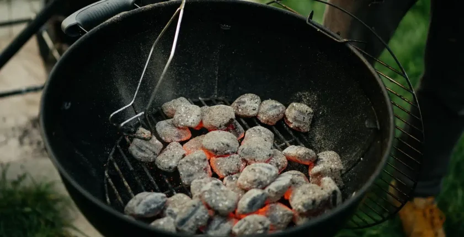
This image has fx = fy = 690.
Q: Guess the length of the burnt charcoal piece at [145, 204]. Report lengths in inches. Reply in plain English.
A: Roughly 2.3 inches.
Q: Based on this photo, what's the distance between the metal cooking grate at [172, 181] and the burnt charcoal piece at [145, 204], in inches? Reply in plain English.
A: roughly 4.4 inches
